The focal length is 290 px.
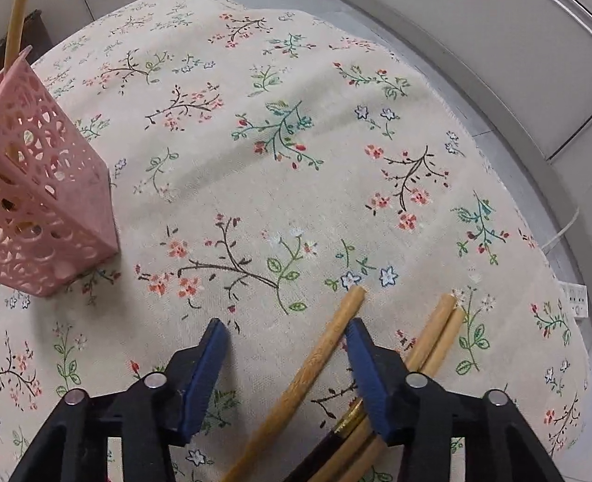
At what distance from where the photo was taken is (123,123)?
16.5 centimetres

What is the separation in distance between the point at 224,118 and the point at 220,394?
0.492 ft

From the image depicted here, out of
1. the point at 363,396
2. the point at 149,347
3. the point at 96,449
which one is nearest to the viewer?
the point at 96,449

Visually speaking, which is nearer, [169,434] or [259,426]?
[169,434]

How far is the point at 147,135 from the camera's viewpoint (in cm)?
16.0

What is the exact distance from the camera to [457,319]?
0.394ft

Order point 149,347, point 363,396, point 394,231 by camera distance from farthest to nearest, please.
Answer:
point 394,231
point 149,347
point 363,396

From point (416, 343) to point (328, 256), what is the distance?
5.9 centimetres

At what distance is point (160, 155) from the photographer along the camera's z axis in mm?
152

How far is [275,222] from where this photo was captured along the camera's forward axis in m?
0.14

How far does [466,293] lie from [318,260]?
0.259 feet

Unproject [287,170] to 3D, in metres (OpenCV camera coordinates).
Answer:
(-0.005, -0.037, 0.149)

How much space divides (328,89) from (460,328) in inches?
6.29

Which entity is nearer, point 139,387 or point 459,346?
point 139,387

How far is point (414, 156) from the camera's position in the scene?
15.5 centimetres

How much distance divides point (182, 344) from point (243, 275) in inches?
1.69

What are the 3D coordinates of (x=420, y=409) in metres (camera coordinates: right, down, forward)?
(0.034, 0.045, 0.062)

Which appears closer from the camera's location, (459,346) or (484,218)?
(459,346)

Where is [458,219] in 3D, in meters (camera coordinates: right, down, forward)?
(0.090, -0.013, 0.141)

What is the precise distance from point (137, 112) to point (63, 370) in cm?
17.6

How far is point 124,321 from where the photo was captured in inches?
4.69

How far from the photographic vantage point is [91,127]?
16.5 cm

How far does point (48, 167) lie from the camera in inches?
3.21
